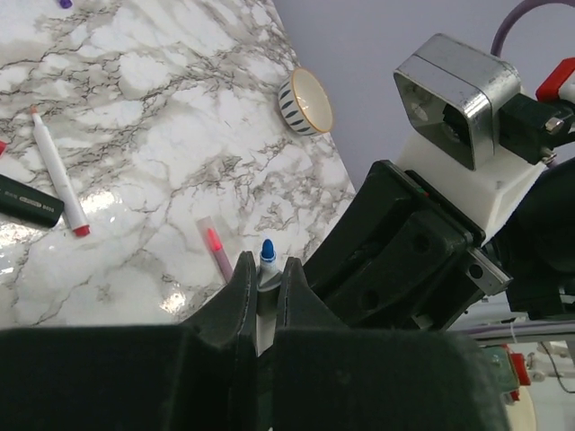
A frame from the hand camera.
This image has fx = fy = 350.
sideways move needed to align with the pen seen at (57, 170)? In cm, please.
Left by 18.2 cm.
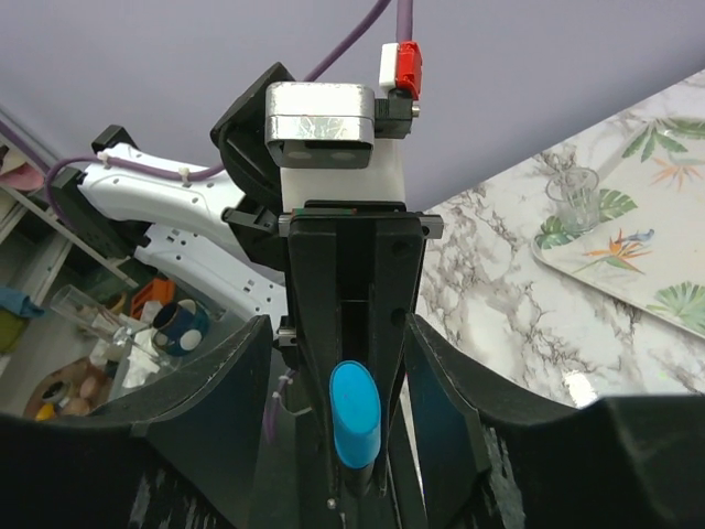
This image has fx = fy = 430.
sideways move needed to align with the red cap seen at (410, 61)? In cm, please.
Right by 2.9 cm.
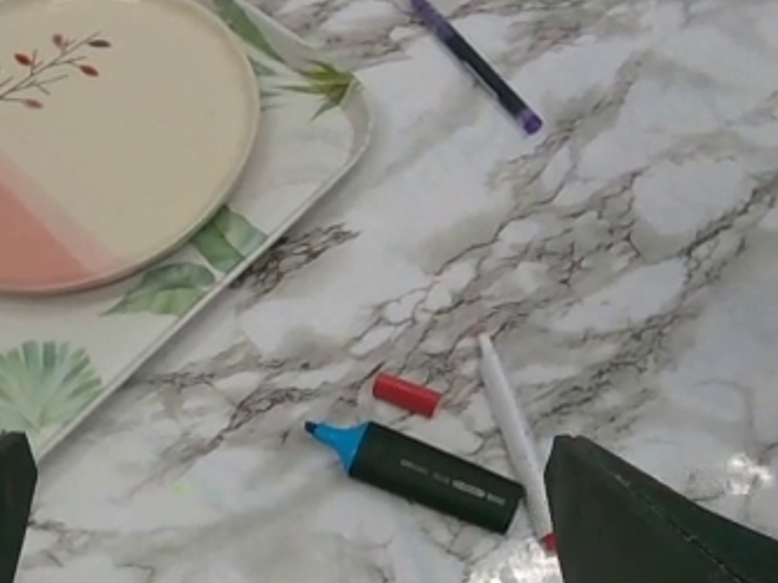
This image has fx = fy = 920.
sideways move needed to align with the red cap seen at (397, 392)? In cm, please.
Right by 3.8 cm.
